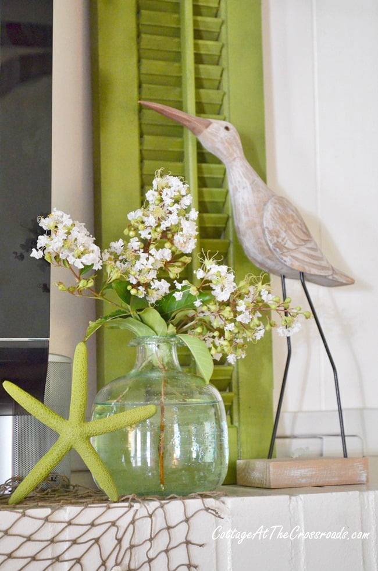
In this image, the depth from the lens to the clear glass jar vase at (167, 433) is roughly 1.15 m.
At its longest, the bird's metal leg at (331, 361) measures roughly 0.24 m.
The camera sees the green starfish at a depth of 1.10 m.
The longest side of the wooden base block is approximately 0.15 m.
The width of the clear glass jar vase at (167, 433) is 0.15 m.
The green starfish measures 0.18 m across.
